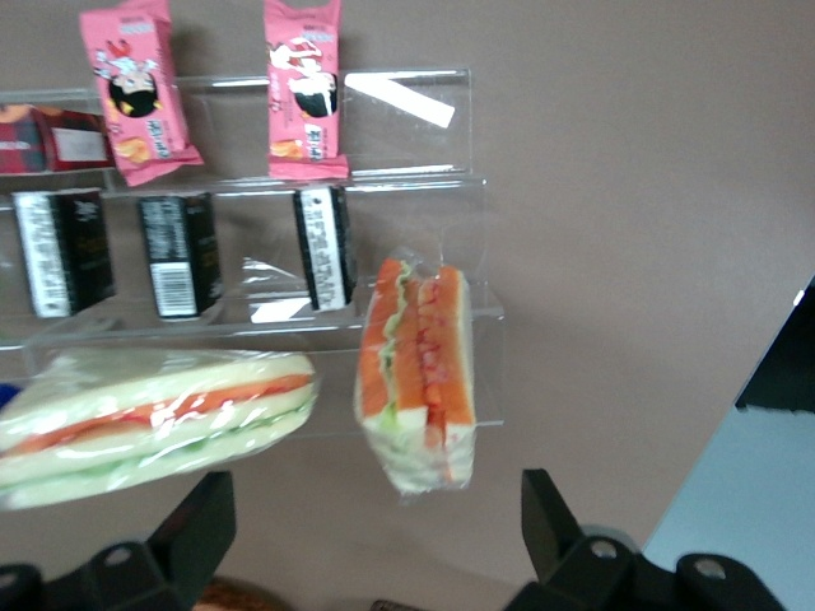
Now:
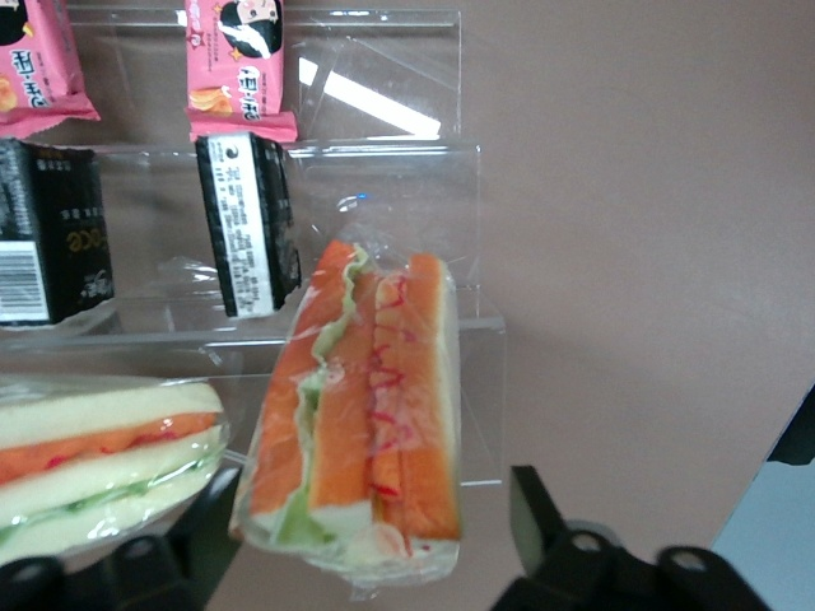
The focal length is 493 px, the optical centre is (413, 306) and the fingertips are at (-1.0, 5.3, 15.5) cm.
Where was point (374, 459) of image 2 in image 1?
[426, 389]
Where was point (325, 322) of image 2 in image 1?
[389, 314]
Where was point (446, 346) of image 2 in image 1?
[464, 328]
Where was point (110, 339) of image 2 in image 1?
[229, 326]
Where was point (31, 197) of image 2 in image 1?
[186, 233]
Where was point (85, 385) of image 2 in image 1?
[226, 355]
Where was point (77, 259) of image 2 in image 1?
[207, 271]
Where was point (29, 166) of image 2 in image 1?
[184, 212]
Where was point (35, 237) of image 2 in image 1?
[188, 259]
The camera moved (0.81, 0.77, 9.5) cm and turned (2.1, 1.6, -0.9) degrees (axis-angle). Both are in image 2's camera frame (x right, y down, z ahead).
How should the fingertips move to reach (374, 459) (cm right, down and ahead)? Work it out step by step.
Same point in image 1: (426, 389)
Lens distortion: small
Without the rotation = (426, 389) rotated by (-2.1, -1.6, 0.9) degrees = (411, 408)
Disparity in y = 408 - 459 = -51 px
Pixels from centre = 408 - 306 = 102 px
Depth = (focal length * move down - pixels from centre * move ahead) / disparity = (493 * 0.77 - 102 * 9.5) / (-51) = (379.61 - 969) / (-51) = -589.39 / (-51) = 11.6 cm
Right of the camera = (x - centre x) * depth / focal length = (374 - 413) * 11.6 / 493 = -0.9 cm
Down from the camera = (y - centre y) * depth / focal length = (459 - 306) * 11.6 / 493 = 3.6 cm
Offset = (right, down, depth) - fingertips = (-0.9, 3.6, 11.6) - (-1.0, 5.3, 15.5) = (0.1, -1.7, -3.9) cm
Is that point where the fingertips would close? no
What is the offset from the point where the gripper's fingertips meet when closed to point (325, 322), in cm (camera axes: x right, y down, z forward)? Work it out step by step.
Same point in image 1: (389, 314)
Lens distortion: small
Without the rotation = (389, 314) rotated by (-2.1, -1.6, 0.9) degrees = (375, 332)
Disparity in x = 375 - 325 = 50 px
Pixels from centre = 375 - 413 = -38 px
Depth = (focal length * move right - pixels from centre * move ahead) / disparity = (493 * 0.81 - (-38) * 9.5) / 50 = (399.33 - (-361)) / 50 = 760.33 / 50 = 15.2 cm
Right of the camera = (x - centre x) * depth / focal length = (325 - 413) * 15.2 / 493 = -2.7 cm
Down from the camera = (y - centre y) * depth / focal length = (322 - 306) * 15.2 / 493 = 0.5 cm
Offset = (right, down, depth) - fingertips = (-2.7, 0.5, 15.2) - (-1.0, 5.3, 15.5) = (-1.7, -4.8, -0.3) cm
Is that point where the fingertips would close? no
